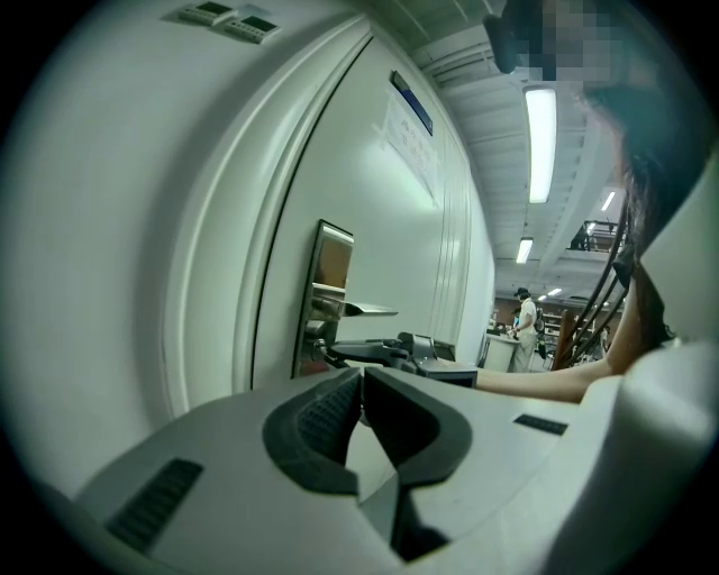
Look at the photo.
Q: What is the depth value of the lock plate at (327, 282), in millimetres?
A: ~269 millimetres
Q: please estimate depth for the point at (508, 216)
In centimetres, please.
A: ~184.4 centimetres
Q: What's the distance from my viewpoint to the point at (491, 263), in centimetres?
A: ~223.3 centimetres
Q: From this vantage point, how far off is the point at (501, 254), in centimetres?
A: ~292.4 centimetres
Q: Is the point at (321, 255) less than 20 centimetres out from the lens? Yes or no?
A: no
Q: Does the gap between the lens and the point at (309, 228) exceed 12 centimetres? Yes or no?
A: yes
